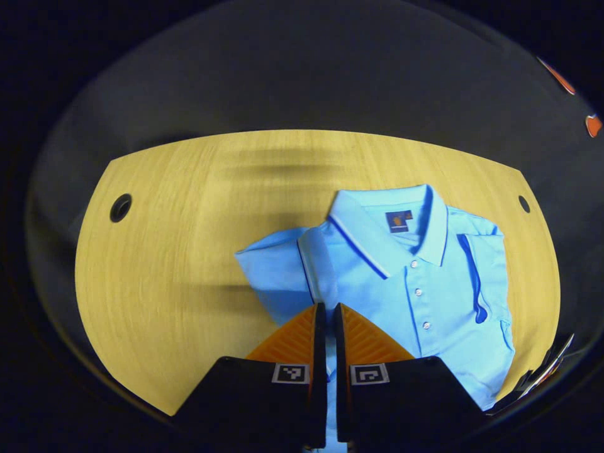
The square black-and-white markers at (290, 374) appears at a camera distance of 2 in.
The small dark neck label at (399, 221) has a depth from the camera of 9 in.
The camera sees the spot at pixel (184, 141) at a depth of 12 in.
Measured from the camera, the light blue polo shirt at (424, 296) is 8 in away.
The range from the camera to the spot at pixel (240, 198) is 10 in.
